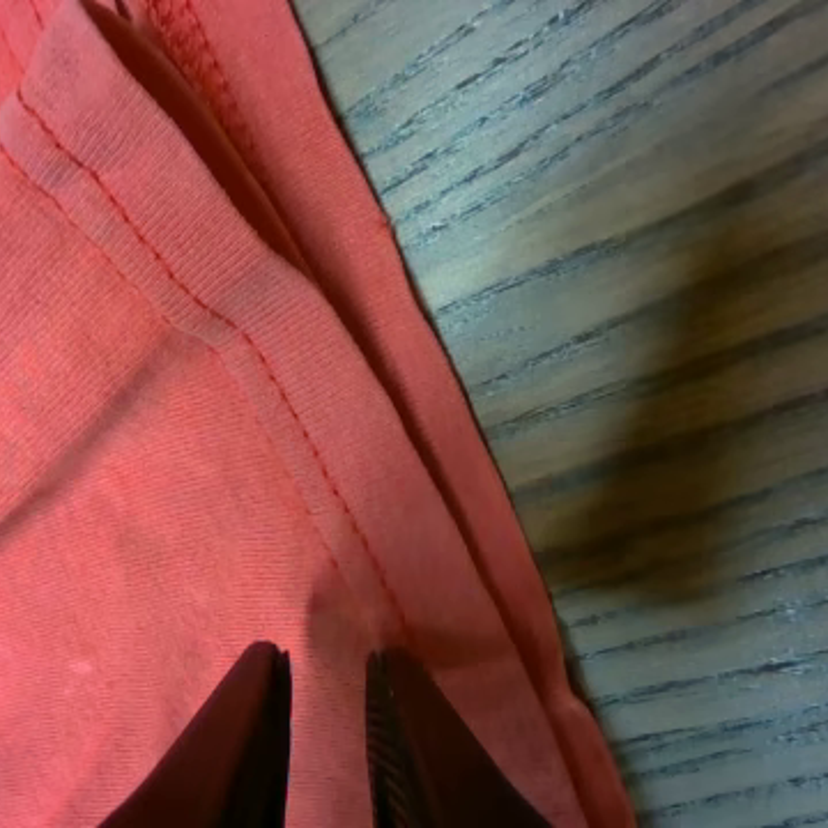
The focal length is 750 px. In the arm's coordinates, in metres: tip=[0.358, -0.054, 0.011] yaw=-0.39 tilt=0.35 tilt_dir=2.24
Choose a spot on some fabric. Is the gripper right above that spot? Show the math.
Fabric: pixel (37, 438)
Spot straight below the gripper: (353, 627)
Gap right in the picture ≈ -0.050 m
Gap up in the picture ≈ 0.024 m
Picture right, in the arm's axes = (cos(yaw), sin(yaw)) = (cos(-0.39), sin(-0.39)) = (0.925, -0.380)
Picture up, in the arm's axes = (-sin(yaw), cos(yaw)) = (0.380, 0.925)
Move = gap right × picture right + gap up × picture up = -0.050 × (0.925, -0.380) + 0.024 × (0.380, 0.925) = (-0.037, 0.041) m
Target = tip + move = (0.358, -0.054) + (-0.037, 0.041) = (0.321, -0.013) m
Length of the move = √((-0.037)² + 0.041²) = 0.055 m
Lined up (within 0.02 m)? 0.055 ≥ 0.02, so no
